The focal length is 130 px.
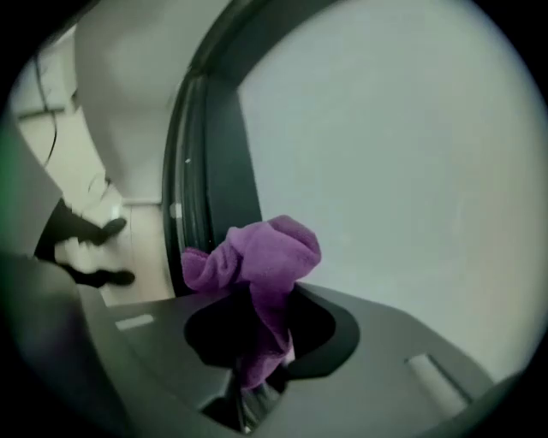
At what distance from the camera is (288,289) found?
8.2 cm

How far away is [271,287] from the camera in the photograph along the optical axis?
0.082m

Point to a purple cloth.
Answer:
(261, 251)

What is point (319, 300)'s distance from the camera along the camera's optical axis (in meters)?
0.063

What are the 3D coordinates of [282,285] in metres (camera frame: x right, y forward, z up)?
(0.006, 0.082, -0.047)

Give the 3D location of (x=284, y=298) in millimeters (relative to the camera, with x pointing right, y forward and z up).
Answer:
(7, 82, -57)

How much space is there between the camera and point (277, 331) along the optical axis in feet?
0.261

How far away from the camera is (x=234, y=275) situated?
88mm

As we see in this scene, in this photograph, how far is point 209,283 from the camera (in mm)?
87

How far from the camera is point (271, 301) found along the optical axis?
8.2 cm

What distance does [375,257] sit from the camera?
3.77 inches
